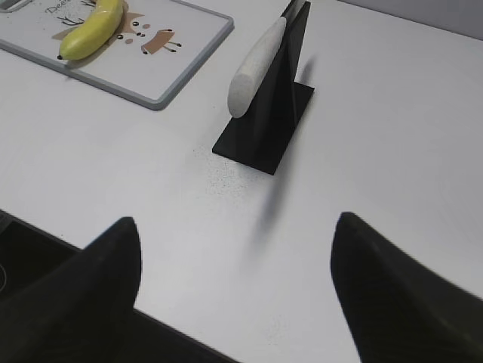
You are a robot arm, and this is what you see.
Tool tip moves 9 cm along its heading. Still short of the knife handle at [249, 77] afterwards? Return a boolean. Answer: True
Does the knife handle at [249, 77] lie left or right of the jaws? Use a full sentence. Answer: With the gripper as reference, the knife handle at [249, 77] sits to the right.
